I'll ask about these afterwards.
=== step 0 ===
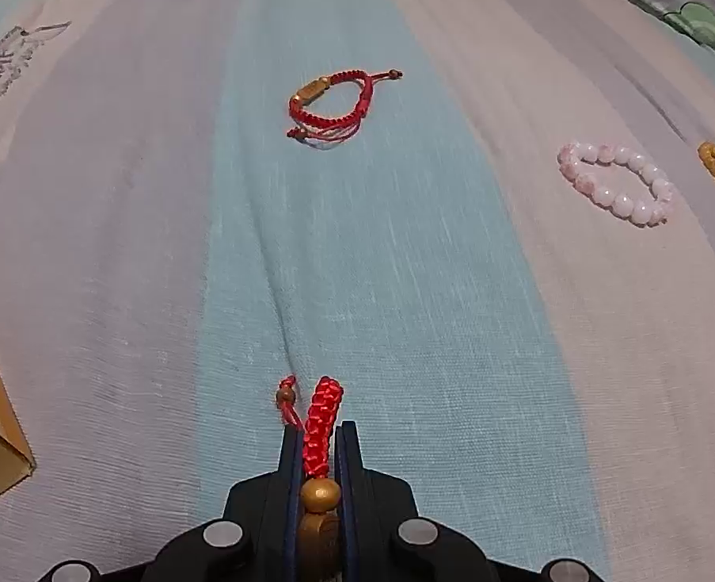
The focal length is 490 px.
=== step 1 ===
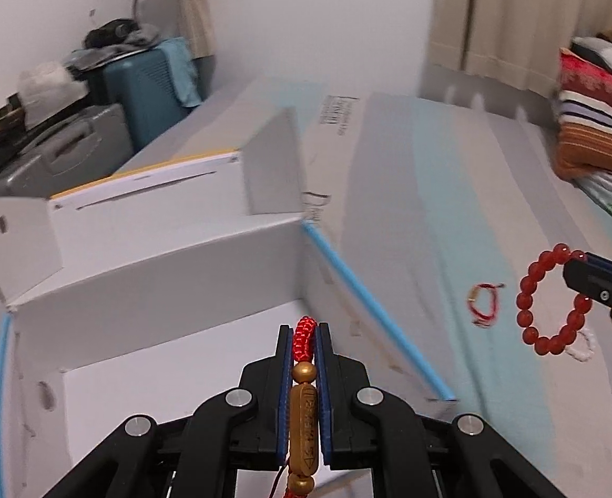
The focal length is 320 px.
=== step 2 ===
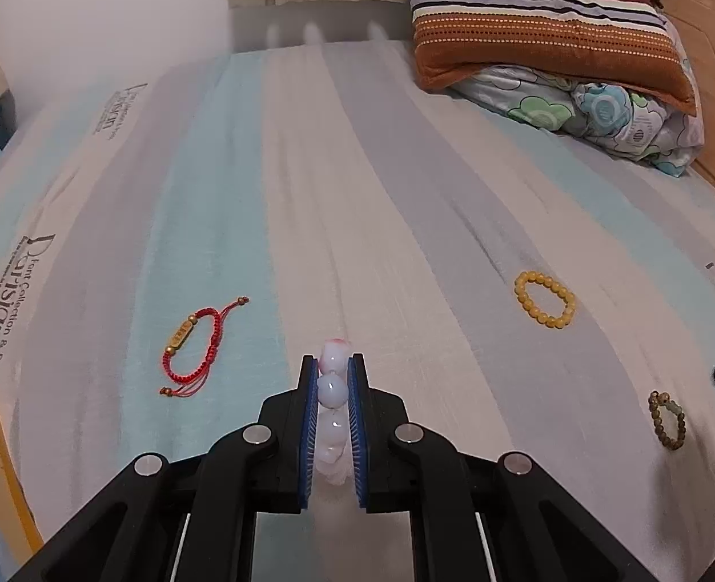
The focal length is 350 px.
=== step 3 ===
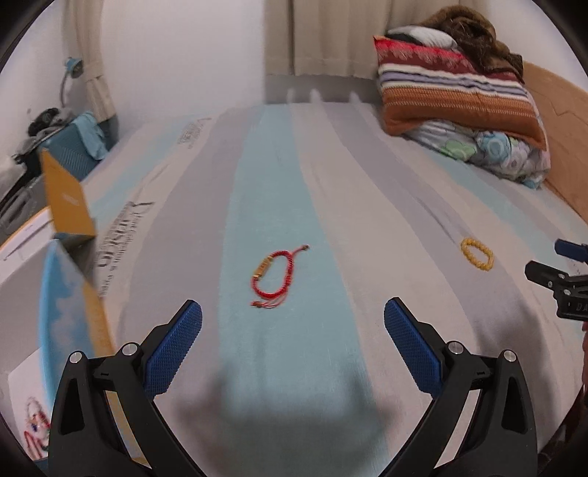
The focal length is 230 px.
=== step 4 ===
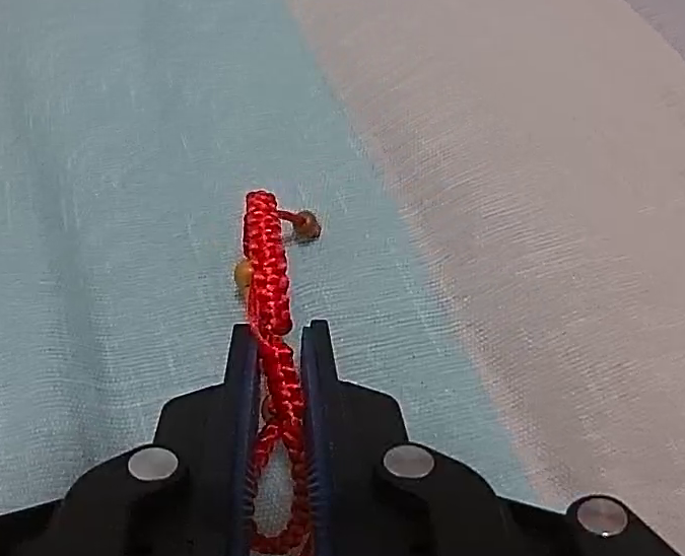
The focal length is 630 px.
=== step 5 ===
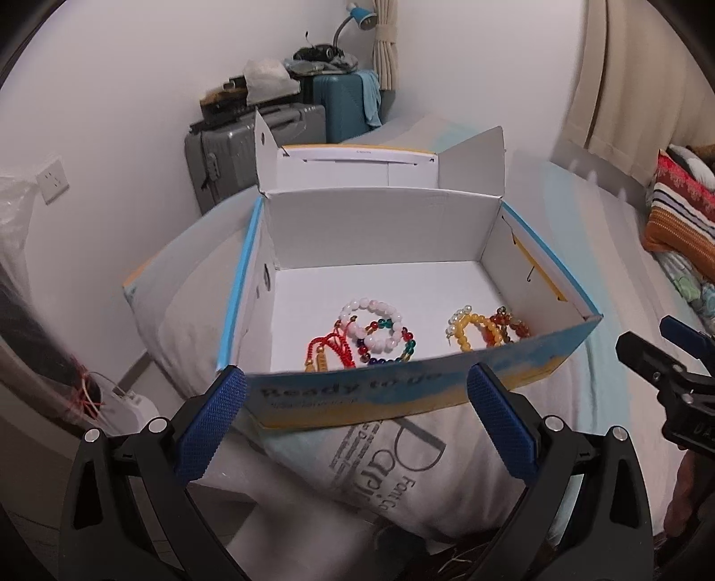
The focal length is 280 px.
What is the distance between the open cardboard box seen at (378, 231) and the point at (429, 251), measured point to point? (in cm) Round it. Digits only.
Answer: 9
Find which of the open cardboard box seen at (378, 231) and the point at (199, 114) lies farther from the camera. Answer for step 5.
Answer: point at (199, 114)
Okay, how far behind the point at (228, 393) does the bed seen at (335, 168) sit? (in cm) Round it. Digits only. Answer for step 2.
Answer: 22
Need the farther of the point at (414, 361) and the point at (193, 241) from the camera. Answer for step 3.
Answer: point at (193, 241)
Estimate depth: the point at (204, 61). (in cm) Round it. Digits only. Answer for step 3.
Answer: 73
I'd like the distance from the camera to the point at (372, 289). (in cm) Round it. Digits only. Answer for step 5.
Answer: 37
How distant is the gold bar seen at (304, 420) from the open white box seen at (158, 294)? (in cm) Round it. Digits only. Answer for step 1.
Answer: 26
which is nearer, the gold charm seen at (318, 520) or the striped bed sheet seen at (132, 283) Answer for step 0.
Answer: gold charm
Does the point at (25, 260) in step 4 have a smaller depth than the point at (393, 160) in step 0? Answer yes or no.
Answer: Yes.
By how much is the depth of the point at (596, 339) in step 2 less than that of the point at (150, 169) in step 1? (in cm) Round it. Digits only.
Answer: 18
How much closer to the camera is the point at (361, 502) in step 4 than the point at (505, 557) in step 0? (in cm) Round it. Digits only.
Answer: 6
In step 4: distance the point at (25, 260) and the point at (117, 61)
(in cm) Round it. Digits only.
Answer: 8
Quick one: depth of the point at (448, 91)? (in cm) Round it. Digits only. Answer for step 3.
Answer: 49
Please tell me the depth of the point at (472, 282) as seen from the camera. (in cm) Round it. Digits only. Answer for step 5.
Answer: 39
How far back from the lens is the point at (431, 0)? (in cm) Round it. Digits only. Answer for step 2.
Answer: 55
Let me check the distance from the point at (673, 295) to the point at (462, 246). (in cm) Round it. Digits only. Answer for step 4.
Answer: 6
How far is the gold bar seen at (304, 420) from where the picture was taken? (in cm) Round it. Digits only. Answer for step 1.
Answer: 9
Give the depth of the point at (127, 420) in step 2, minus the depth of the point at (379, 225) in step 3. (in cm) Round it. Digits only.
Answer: -12
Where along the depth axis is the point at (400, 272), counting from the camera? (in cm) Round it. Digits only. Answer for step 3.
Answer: 26
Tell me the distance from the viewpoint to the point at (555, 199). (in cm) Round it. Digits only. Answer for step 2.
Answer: 44
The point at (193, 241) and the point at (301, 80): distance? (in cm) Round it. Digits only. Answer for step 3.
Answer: 97
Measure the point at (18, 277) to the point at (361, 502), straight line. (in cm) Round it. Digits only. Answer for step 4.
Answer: 12
